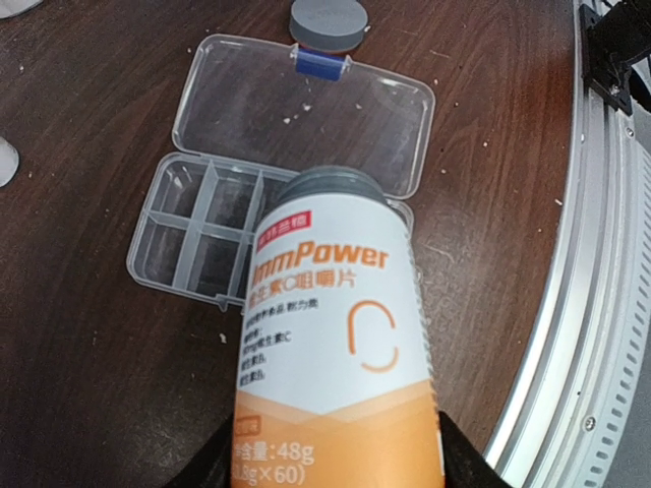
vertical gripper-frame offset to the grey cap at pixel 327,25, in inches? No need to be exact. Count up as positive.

+6

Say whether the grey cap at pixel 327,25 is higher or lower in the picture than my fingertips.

higher

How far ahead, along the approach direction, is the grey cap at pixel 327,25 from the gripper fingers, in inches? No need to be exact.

6

